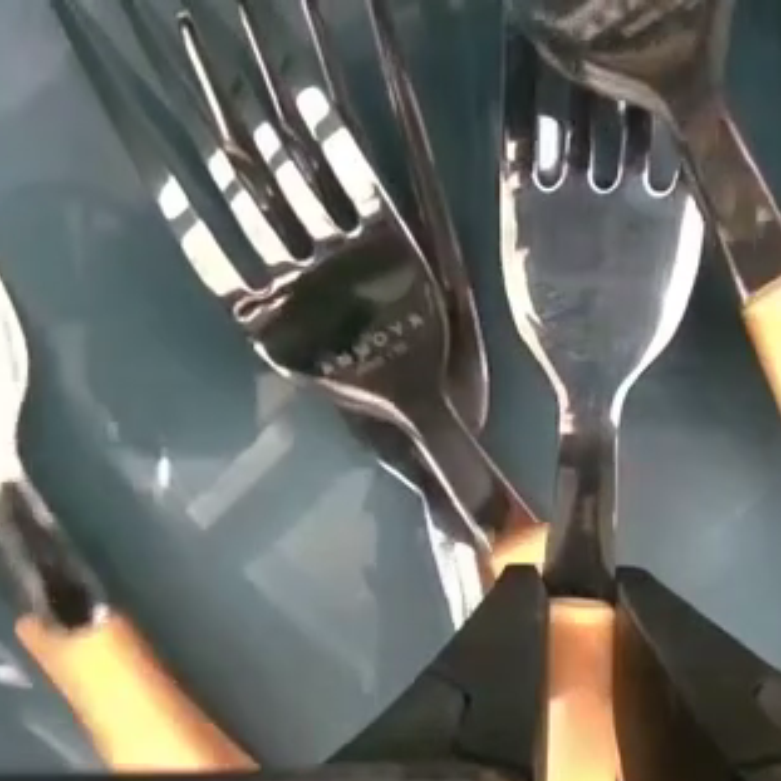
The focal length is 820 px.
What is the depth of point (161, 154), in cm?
10.8
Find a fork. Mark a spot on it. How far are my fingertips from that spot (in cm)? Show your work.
Where the fingertips would meet: at (577, 601), depth ≈ 11.0 cm
Fork: at (302, 249), depth ≈ 11.2 cm
Ahead = object depth - fingertip depth = 11.2 - 11.0 = 0.2 cm
Right of the fingertips ≈ -3.8 cm
Down from the fingertips ≈ -4.8 cm
Straight-line distance = sqrt(ahead^2 + right^2 + down^2) = sqrt(0.2^2 + (-3.8)^2 + (-4.8)^2) = 6.1 cm
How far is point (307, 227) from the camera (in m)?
0.11
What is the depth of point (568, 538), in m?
0.11
